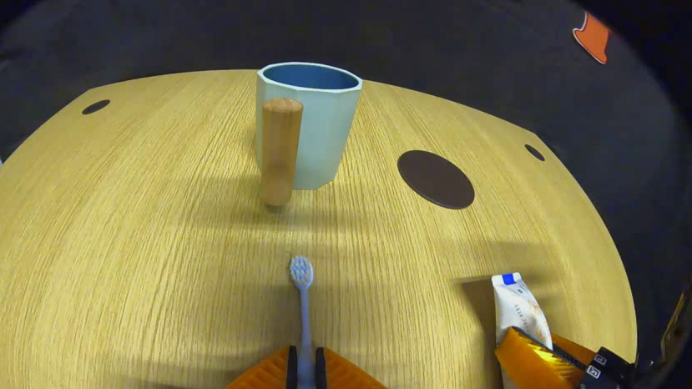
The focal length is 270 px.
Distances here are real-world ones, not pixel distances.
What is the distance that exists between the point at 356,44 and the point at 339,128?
1.213 feet

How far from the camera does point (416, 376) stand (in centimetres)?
13.0

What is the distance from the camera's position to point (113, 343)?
0.093 metres

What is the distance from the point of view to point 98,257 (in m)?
0.133

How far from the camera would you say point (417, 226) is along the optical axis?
0.746ft

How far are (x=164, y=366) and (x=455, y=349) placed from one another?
0.195 meters

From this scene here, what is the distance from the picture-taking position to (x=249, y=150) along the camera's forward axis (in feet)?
0.827

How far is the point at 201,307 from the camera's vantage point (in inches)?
5.23

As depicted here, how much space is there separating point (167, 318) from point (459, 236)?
0.247 meters

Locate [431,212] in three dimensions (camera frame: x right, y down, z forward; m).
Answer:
(0.081, 0.017, 0.244)

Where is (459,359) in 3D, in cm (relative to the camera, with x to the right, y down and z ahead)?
(8.8, 12.5, 14.3)

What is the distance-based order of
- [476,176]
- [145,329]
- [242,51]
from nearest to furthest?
[145,329], [476,176], [242,51]

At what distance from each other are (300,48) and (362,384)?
54.6 cm

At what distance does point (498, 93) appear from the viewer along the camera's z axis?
501mm

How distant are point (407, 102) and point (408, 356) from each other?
427mm

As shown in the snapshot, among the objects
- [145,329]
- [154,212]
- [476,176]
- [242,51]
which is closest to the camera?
[145,329]

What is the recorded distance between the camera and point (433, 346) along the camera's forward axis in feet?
0.486

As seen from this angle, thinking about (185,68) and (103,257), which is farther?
(185,68)

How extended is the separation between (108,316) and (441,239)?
0.889 feet

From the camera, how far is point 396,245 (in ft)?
0.674

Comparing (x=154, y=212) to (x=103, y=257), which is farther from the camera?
(x=154, y=212)

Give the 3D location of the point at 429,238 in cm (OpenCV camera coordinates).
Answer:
(7.3, 4.0, 22.1)
